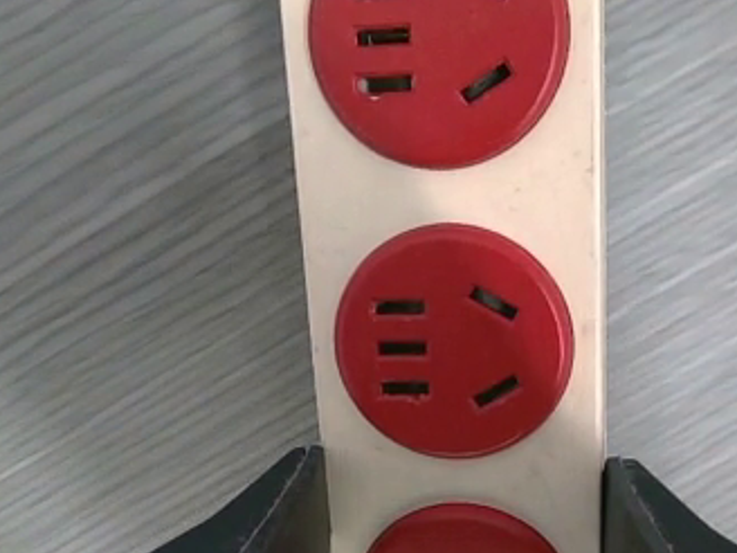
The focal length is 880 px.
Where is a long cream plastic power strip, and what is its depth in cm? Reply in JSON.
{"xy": [535, 194], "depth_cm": 12.7}
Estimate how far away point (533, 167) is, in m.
0.12
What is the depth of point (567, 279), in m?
0.13
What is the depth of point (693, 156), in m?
0.17
